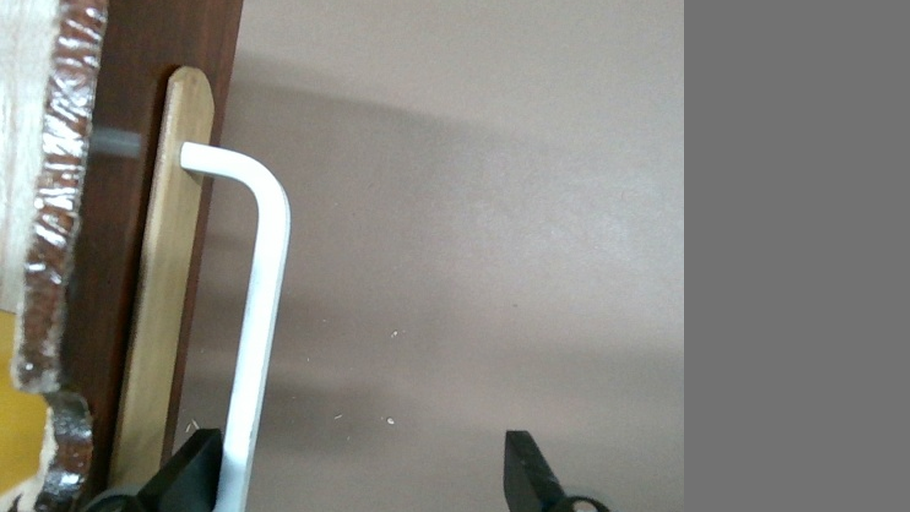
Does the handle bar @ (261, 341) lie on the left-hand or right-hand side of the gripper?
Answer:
My answer: left.
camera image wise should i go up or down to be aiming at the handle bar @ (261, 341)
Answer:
Direction: up.
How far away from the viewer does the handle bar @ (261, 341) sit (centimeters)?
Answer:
It's roughly 12.8 cm from the lens.
